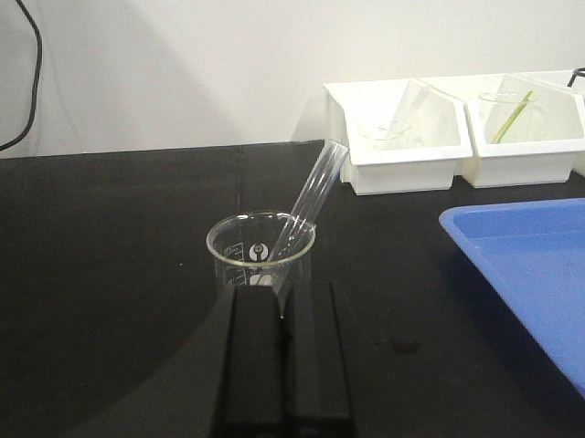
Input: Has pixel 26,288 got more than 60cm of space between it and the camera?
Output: no
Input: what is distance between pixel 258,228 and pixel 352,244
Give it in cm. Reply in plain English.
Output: My estimate is 16.7cm.
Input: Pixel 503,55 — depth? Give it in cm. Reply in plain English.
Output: Somewhere near 81.4cm.
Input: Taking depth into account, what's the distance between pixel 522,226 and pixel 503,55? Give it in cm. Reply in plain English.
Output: Looks like 45.1cm.
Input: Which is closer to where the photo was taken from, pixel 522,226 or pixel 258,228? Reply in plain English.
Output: Pretty sure it's pixel 258,228.
